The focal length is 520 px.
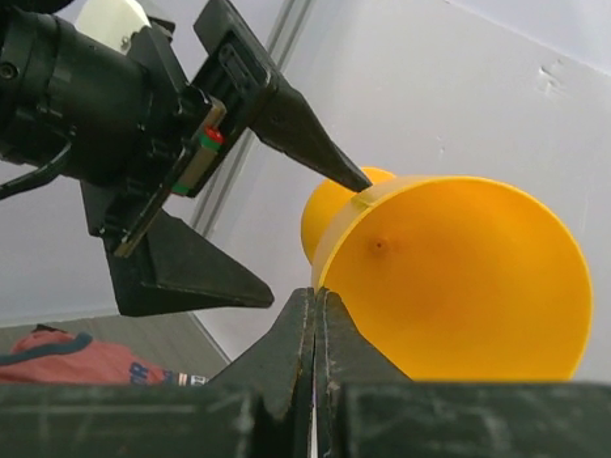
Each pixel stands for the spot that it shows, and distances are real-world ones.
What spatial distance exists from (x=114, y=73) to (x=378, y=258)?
0.419 feet

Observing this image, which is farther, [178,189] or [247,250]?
[247,250]

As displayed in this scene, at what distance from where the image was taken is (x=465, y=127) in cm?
58.4

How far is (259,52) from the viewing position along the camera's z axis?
0.676ft

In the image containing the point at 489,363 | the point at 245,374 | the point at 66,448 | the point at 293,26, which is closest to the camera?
the point at 66,448

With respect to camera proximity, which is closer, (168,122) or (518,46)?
(168,122)

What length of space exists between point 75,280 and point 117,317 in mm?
81

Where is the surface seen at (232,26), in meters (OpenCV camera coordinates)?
(-0.031, -0.086, 0.221)

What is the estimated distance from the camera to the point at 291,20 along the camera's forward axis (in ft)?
2.408

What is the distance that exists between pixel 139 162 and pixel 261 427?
0.181m

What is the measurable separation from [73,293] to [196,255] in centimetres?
60.0

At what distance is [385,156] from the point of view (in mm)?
651

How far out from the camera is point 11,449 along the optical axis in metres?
0.032

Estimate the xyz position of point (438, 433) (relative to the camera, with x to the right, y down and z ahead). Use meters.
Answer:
(0.008, 0.013, 0.032)

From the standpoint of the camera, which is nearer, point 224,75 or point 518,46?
point 224,75

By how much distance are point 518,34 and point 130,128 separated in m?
0.488

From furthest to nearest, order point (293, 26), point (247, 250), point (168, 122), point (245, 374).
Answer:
point (247, 250), point (293, 26), point (168, 122), point (245, 374)

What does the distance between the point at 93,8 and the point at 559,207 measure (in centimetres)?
45.5

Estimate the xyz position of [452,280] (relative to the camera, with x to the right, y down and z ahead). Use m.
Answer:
(0.057, 0.020, 0.199)

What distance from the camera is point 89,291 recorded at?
79.6cm

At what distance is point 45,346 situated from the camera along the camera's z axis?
0.580 meters

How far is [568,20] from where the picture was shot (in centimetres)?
51.7

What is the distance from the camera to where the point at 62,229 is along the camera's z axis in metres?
0.709
